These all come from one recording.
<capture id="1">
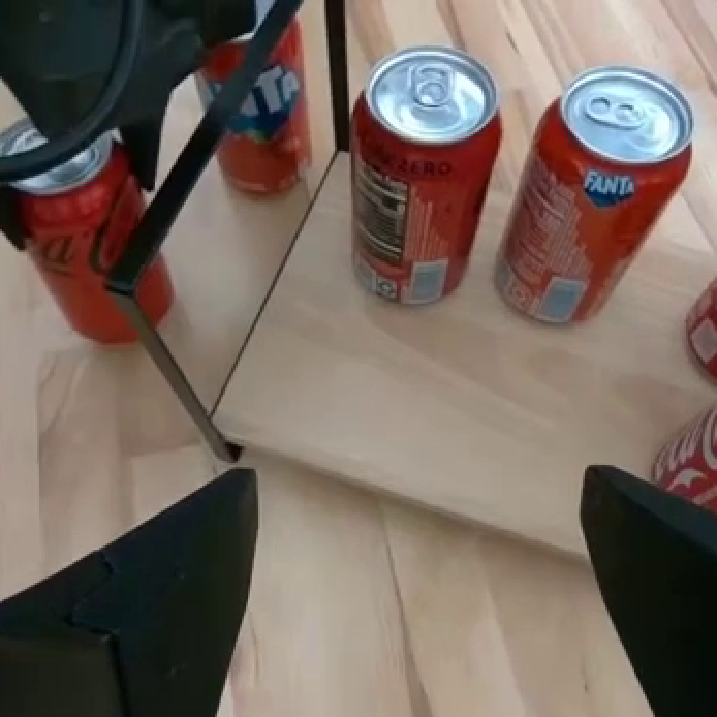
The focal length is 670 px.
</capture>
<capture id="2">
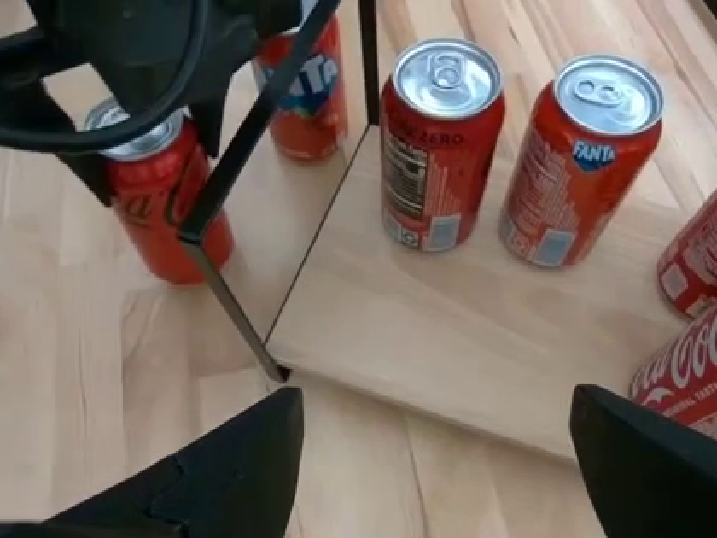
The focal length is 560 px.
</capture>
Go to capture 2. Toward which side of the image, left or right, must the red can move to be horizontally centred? Right
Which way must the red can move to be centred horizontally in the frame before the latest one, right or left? Right
